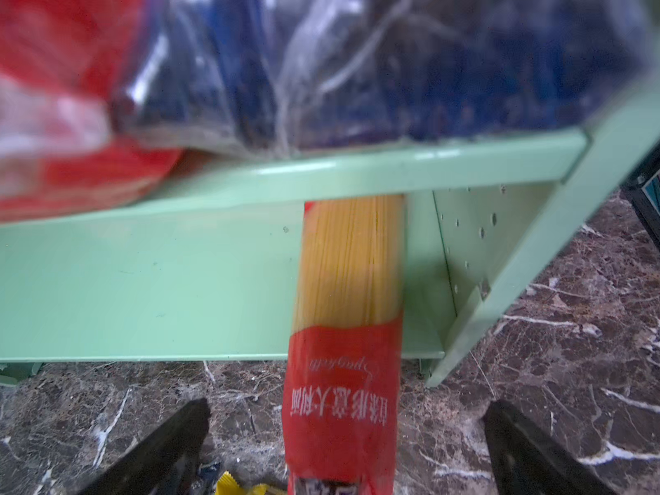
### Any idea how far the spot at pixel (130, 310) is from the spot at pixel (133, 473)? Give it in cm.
21.4 centimetres.

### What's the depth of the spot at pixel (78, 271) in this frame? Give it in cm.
27.4 centimetres.

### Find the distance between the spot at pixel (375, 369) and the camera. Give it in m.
0.143 metres.

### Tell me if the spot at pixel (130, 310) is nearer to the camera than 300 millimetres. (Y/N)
Y.

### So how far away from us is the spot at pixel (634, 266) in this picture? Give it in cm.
30.1 centimetres.

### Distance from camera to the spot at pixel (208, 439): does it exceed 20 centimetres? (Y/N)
Y.

